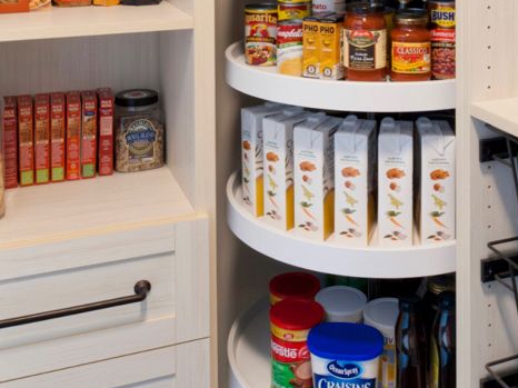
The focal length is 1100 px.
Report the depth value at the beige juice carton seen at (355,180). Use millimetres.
approx. 1824 mm
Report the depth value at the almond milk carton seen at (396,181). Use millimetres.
approx. 1799 mm
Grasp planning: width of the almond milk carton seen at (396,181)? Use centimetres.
approx. 5.7 cm
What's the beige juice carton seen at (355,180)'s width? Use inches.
approx. 2.5 in
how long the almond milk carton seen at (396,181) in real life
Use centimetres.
approx. 21.0 cm
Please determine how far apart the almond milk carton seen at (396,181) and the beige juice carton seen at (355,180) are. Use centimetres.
approx. 7.1 cm
